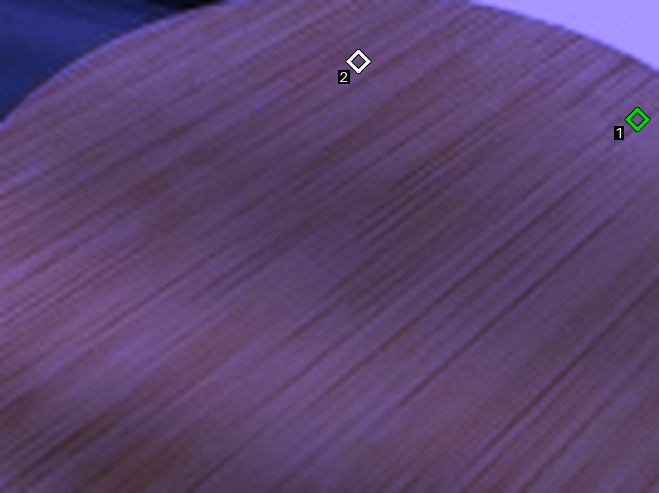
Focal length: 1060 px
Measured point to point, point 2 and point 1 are 0.8 inches apart.
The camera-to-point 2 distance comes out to 3.3 inches.
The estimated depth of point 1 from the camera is 3.1 inches.
